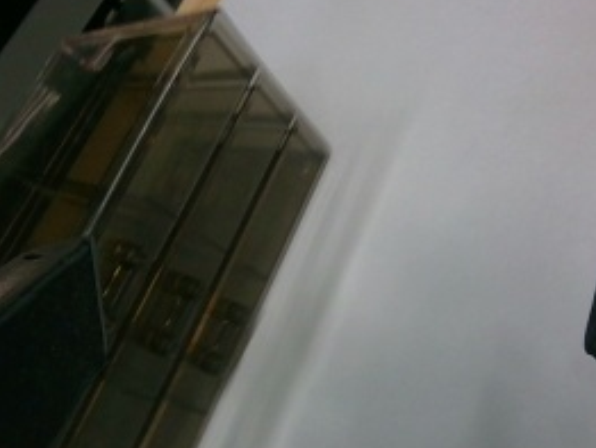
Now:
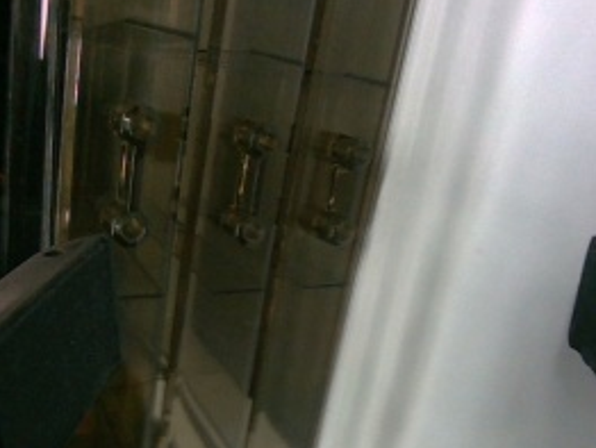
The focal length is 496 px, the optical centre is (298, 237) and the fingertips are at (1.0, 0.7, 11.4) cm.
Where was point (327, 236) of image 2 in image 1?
[209, 368]
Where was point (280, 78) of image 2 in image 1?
[211, 256]
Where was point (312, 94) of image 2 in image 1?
[225, 271]
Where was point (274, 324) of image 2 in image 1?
[148, 436]
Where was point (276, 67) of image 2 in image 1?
[210, 249]
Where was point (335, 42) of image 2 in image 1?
[244, 245]
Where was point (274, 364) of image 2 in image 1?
out of view
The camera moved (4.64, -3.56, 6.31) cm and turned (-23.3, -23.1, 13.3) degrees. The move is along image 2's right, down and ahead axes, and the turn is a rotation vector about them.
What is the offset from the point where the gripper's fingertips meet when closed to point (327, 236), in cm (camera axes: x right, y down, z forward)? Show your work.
In image 1: (209, 368)
Lens distortion: small
Without the rotation = (209, 368) rotated by (23.3, 23.1, -13.3) degrees = (421, 155)
Disparity in x = 421 - 327 = 94 px
Pixels from centre = 421 - 298 = 123 px
Depth = (focal length * move right - pixels from centre * move ahead) / disparity = (496 * 4.64 - 123 * 6.31) / 94 = (2301.44 - 776.13) / 94 = 1525.31 / 94 = 16.2 cm
Right of the camera = (x - centre x) * depth / focal length = (327 - 298) * 16.2 / 496 = 0.9 cm
Down from the camera = (y - centre y) * depth / focal length = (236 - 237) * 16.2 / 496 = 0.0 cm
Offset = (right, down, depth) - fingertips = (0.9, 0.0, 16.2) - (1.0, 0.7, 11.4) = (-0.1, -0.7, 4.8) cm
Between the fingers? no
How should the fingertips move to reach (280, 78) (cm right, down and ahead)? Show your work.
In image 1: (211, 256)
Lens distortion: small
Without the rotation = (211, 256) rotated by (23.3, 23.1, -13.3) degrees = (398, 40)
Disparity in x = 398 - 280 = 118 px
Pixels from centre = 398 - 298 = 100 px
Depth = (focal length * move right - pixels from centre * move ahead) / disparity = (496 * 4.64 - 100 * 6.31) / 118 = (2301.44 - 631) / 118 = 1670.44 / 118 = 14.2 cm
Right of the camera = (x - centre x) * depth / focal length = (280 - 298) * 14.2 / 496 = -0.5 cm
Down from the camera = (y - centre y) * depth / focal length = (78 - 237) * 14.2 / 496 = -4.6 cm
Offset = (right, down, depth) - fingertips = (-0.5, -4.6, 14.2) - (1.0, 0.7, 11.4) = (-1.5, -5.3, 2.8) cm
Between the fingers? no
